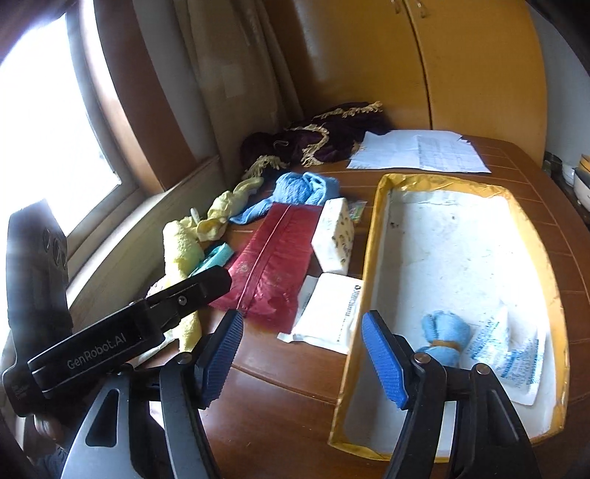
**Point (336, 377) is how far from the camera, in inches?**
6.3 inches

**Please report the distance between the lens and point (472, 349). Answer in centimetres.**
12.5 centimetres

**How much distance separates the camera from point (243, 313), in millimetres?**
205 millimetres

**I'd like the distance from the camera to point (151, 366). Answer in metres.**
0.205 metres

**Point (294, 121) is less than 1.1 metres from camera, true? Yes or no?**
yes

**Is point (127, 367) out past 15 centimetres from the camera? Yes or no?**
no

